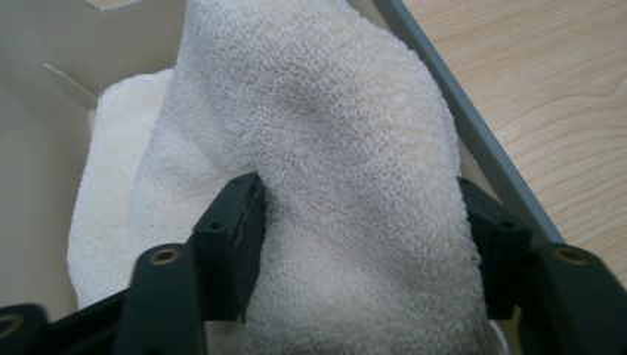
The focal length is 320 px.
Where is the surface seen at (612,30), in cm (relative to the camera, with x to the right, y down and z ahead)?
(21.8, -10.7, 23.3)

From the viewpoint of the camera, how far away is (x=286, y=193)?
0.089 meters

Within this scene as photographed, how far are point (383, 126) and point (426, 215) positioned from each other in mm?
21

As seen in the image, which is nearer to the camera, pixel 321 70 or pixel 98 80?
pixel 321 70

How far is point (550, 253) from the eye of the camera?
6.4cm

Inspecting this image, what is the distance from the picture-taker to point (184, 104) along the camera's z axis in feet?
0.334

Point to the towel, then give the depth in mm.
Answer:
[333,141], 76 mm

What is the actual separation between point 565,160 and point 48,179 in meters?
0.303

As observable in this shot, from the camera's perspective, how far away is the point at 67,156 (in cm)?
18.9

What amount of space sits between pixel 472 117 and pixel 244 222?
0.296 feet

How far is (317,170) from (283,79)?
0.94 inches

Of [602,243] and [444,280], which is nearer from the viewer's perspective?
[444,280]

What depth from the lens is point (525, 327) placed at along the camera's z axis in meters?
0.065

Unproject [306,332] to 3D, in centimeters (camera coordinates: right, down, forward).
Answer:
(-0.2, 3.8, 7.8)

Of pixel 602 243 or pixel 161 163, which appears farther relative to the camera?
pixel 602 243

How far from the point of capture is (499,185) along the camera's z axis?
112mm

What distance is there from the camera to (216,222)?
0.237 feet

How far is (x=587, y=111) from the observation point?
0.214m
